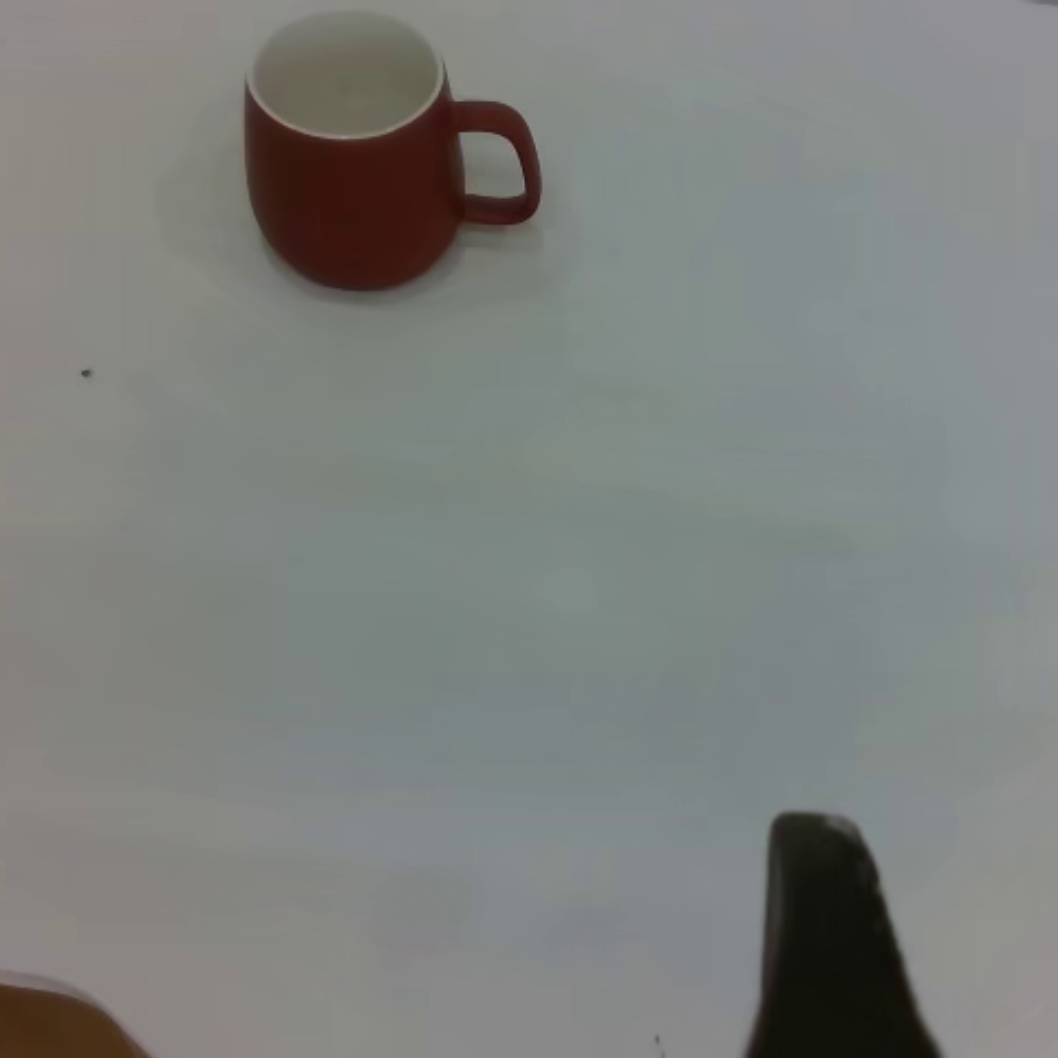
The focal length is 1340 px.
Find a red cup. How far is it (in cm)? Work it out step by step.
Pixel: (347, 166)
Endpoints: (251, 205), (452, 99)
Apparent span = sqrt((452 - 251)^2 + (205 - 99)^2) = 227 px
True span: about 9.2 cm
Depth = focal length * true span / apparent span = 1340 * 9.2 / 227 = 54.3 cm
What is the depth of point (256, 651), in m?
0.47
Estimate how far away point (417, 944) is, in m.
0.42
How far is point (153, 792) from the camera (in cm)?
44.8
